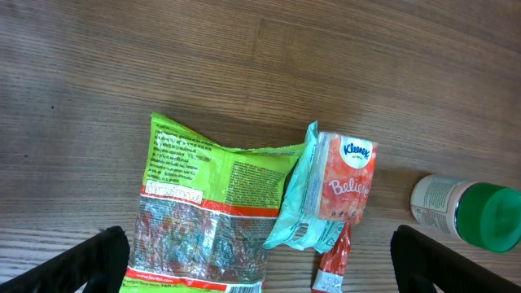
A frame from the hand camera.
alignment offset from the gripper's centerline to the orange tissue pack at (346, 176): right 7.1 cm, down 4.5 cm
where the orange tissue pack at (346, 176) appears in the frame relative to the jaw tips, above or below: above
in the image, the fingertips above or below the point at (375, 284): above
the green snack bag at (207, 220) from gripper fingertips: 14.9 cm
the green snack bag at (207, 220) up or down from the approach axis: down
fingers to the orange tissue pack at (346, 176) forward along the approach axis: 11.4 cm
